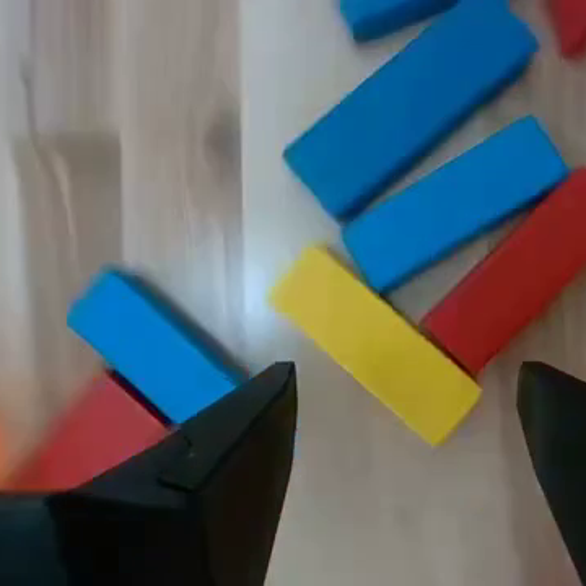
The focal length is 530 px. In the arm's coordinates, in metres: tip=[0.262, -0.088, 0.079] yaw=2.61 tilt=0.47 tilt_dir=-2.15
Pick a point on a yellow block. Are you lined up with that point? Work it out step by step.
Yellow block: at (375, 342)
Where the gripper would land: (386, 379)
Gap right in the picture ≈ -0.003 m
Gap up in the picture ≈ 0.012 m
Picture right, in the arm's axes = (cos(yaw), sin(yaw)) = (cos(2.61), sin(2.61)) = (-0.862, 0.507)
Picture up, in the arm's axes = (-sin(yaw), cos(yaw)) = (-0.507, -0.862)
Move = gap right · picture right + gap up · picture up = -0.003 · (-0.862, 0.507) + 0.012 · (-0.507, -0.862) = (-0.003, -0.012) m
New position = tip + move = (0.262, -0.088) + (-0.003, -0.012) = (0.259, -0.100) m
Length of the move = √((-0.003)² + (-0.012)²) = 0.012 m
Lined up (within 0.02 m)? 0.012 < 0.02, so yes
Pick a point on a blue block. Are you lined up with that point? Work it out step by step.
Blue block: at (456, 199)
Where the gripper would land: (386, 379)
Gap right in the picture ≈ 0.023 m
Gap up in the picture ≈ 0.058 m
Picture right, in the arm's axes = (cos(yaw), sin(yaw)) = (cos(2.61), sin(2.61)) = (-0.862, 0.507)
Picture up, in the arm's axes = (-sin(yaw), cos(yaw)) = (-0.507, -0.862)
Move = gap right · picture right + gap up · picture up = 0.023 · (-0.862, 0.507) + 0.058 · (-0.507, -0.862) = (-0.049, -0.038) m
New position = tip + move = (0.262, -0.088) + (-0.049, -0.038) = (0.213, -0.126) m
Length of the move = √((-0.049)² + (-0.038)²) = 0.062 m
Lined up (within 0.02 m)? 0.062 ≥ 0.02, so no
